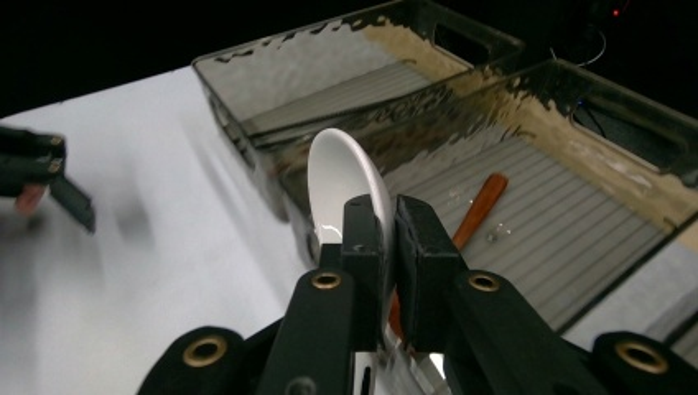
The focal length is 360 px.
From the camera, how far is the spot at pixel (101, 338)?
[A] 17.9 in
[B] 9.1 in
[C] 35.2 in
B
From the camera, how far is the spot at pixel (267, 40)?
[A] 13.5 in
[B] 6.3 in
A
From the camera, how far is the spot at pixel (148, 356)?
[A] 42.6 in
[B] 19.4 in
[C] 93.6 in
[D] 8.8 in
D
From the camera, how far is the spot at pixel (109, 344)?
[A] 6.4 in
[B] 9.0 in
B
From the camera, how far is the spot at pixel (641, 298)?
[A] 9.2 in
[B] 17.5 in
A
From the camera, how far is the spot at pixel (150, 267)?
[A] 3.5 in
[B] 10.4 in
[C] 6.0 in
B
